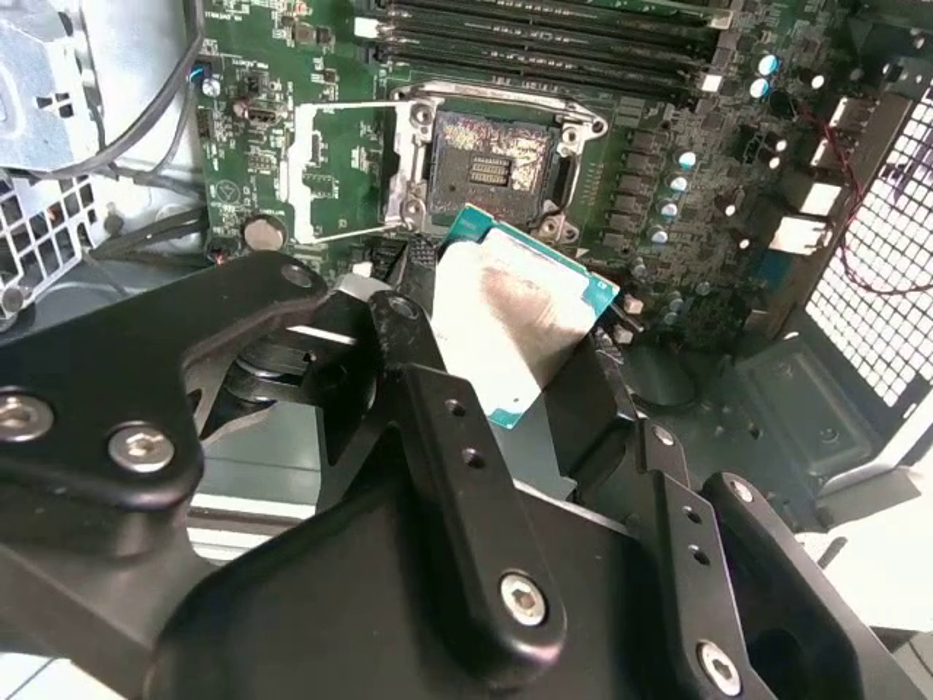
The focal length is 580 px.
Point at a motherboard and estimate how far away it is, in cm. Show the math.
Pixel: (633, 131)
Endpoints: (206, 175), (831, 175)
Apparent size = 831 - 206 = 625 px
Physical size ≈ 30.1 cm
Depth = focal length · physical size / apparent size = 580 · 30.1 / 625 = 27.9 cm
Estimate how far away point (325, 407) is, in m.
0.11
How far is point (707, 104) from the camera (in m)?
0.25
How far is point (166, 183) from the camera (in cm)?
30.7
